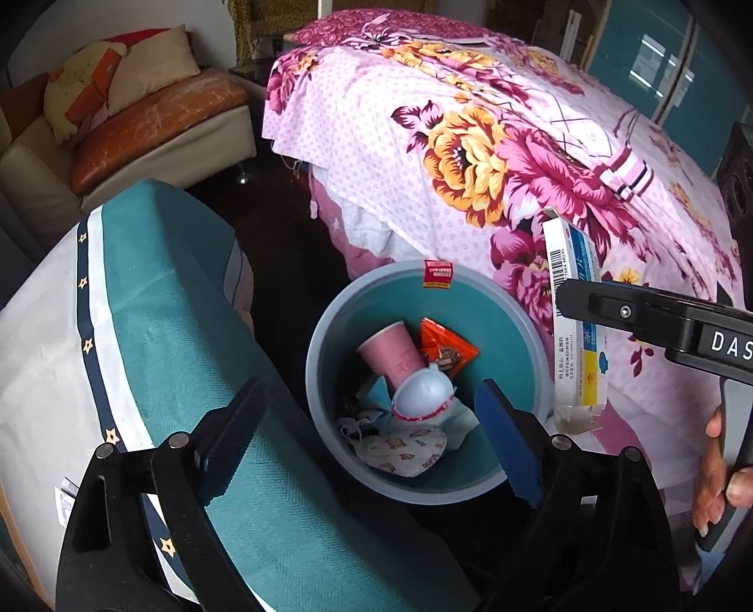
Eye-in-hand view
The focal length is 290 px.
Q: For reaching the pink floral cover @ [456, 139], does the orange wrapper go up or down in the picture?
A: up
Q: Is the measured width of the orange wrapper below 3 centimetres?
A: no
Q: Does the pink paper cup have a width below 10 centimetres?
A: yes
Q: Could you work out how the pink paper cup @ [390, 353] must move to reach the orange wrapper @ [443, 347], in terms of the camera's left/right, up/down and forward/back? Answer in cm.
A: 6.7 right, 0.4 up, 1.7 forward
